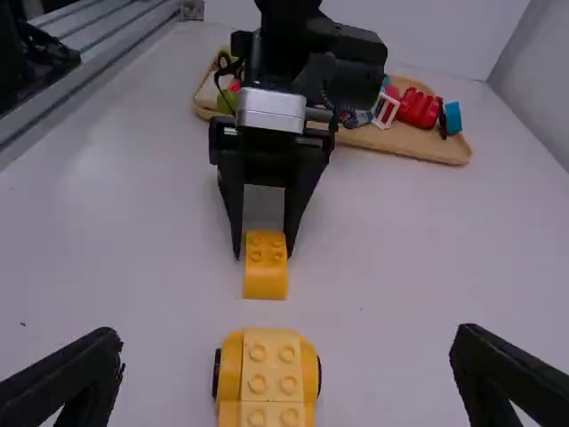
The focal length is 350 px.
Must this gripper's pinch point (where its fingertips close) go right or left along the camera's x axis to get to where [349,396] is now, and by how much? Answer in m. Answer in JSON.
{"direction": "right", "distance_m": 0.040}

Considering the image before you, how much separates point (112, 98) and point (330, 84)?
28.3cm

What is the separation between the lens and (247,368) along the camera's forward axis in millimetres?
182

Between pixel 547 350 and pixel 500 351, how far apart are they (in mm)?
265

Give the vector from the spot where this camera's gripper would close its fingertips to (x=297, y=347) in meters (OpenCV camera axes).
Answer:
(0.006, 0.038, 0.100)

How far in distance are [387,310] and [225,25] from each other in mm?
685

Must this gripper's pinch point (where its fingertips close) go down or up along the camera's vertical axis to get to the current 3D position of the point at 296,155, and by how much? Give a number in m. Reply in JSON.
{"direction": "up", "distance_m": 0.083}

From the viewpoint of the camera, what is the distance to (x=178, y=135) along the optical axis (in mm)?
395

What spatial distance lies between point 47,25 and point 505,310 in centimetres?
63.6

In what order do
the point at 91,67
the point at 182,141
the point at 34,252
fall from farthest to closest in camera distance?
the point at 91,67, the point at 182,141, the point at 34,252

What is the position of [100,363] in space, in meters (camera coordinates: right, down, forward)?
(-0.045, 0.036, 0.084)

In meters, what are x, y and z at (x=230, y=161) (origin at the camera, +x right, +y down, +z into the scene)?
(-0.041, -0.041, 0.258)

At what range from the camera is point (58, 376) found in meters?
0.07

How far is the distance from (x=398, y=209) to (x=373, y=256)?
82 mm

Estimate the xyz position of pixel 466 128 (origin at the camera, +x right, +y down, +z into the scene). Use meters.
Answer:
(0.291, -0.144, 0.559)

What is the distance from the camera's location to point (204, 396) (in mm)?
204

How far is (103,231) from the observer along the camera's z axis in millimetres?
279

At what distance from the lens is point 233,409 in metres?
0.18

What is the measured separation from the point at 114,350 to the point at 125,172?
0.28 metres

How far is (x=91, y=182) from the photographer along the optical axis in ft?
1.04

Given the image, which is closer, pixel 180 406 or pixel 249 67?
pixel 180 406

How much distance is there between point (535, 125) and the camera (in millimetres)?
624

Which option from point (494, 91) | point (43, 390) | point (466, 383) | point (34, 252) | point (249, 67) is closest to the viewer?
point (43, 390)

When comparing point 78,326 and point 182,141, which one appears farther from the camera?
point 182,141

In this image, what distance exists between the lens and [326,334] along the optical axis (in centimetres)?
24.8

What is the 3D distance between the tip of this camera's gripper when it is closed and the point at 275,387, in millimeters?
98

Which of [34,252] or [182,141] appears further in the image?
[182,141]
